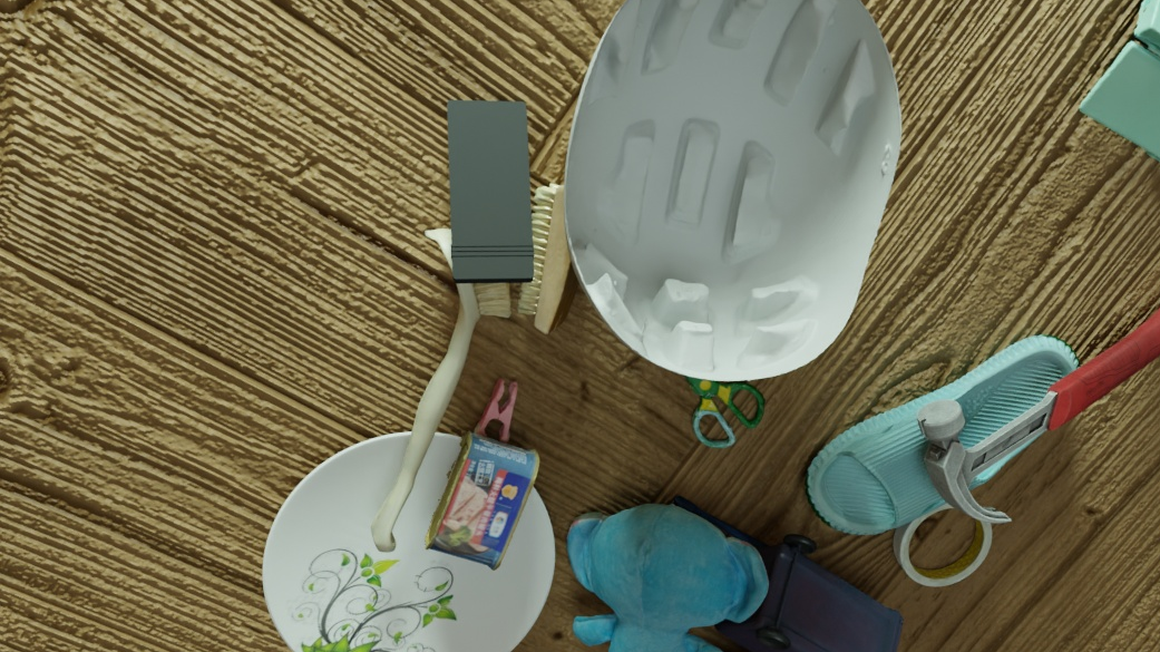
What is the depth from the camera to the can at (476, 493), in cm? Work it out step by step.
Edge pixels: (504, 443), (461, 558)
Actual span across the line of sight ≈ 9.7 cm
Apparent span = √((504 − 461)² + (558 − 443)²) = 123 px
Focal length ≈ 1020 px
Depth = focal length × actual span / apparent span = 1020 × 9.7 / 123 = 80.4 cm
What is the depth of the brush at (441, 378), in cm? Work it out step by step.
Edge pixels: (453, 234), (392, 551)
Actual span across the line of sight ≈ 24.7 cm
Apparent span = √((453 − 392)² + (551 − 234)²) = 323 px
Depth = focal length × actual span / apparent span = 1020 × 24.7 / 323 = 78.0 cm
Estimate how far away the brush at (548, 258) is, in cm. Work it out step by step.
Edge pixels: (560, 184), (537, 330)
Actual span across the line of sight ≈ 11.2 cm
Apparent span = √((560 − 537)² + (330 − 184)²) = 148 px
Depth = focal length × actual span / apparent span = 1020 × 11.2 / 148 = 77.2 cm
